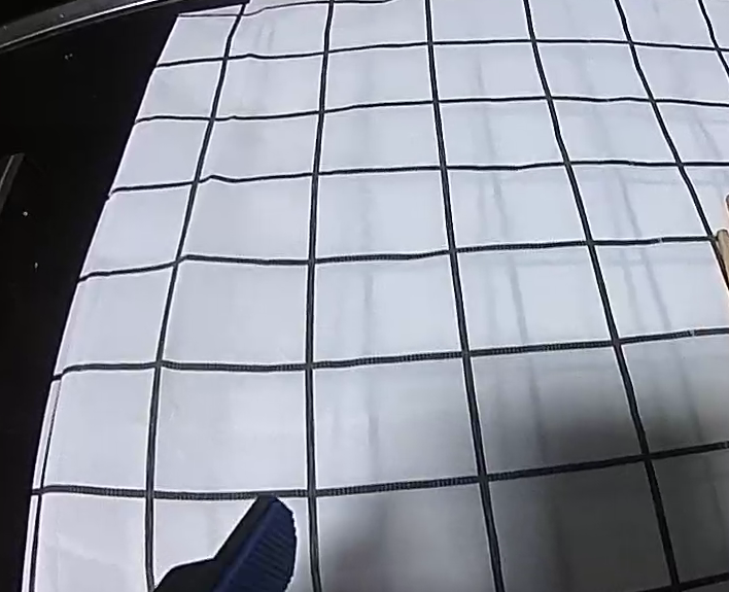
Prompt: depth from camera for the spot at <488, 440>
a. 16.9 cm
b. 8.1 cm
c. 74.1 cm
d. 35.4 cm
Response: a. 16.9 cm

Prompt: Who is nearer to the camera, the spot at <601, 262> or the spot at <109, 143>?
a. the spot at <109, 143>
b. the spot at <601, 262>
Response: b. the spot at <601, 262>

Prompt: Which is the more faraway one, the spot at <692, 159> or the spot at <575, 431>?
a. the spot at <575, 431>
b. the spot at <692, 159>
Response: b. the spot at <692, 159>

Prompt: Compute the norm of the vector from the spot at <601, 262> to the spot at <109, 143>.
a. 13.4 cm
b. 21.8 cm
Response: b. 21.8 cm

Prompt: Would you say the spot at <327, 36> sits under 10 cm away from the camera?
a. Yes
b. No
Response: b. No

